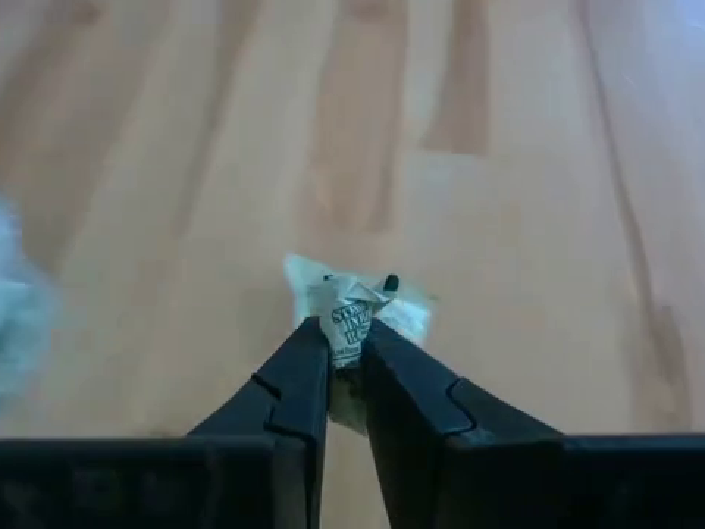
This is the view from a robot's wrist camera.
**dist the point at (x=345, y=97) to the point at (x=284, y=56) in cm?**
Just about 4.6 centimeters.

**dist the point at (x=688, y=162) to the point at (x=127, y=403) in cm?**
Just about 26.3 centimeters.

**dist the point at (x=582, y=210) to the point at (x=389, y=24) in cm?**
Just about 14.9 centimeters.

**Would you say the point at (x=389, y=24) sits under 20 centimeters away from the camera?**
no

